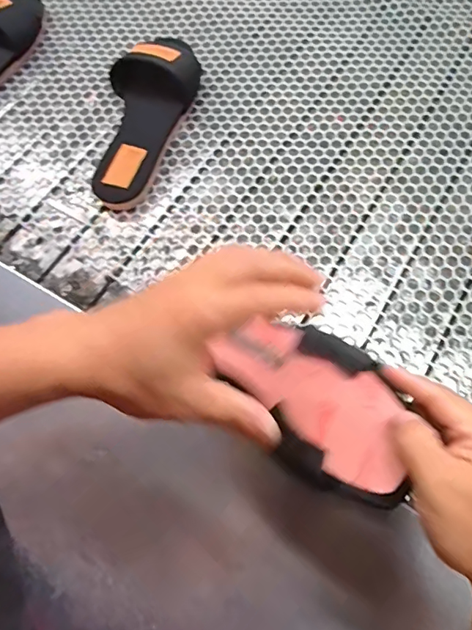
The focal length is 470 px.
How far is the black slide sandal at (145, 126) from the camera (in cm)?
55.8
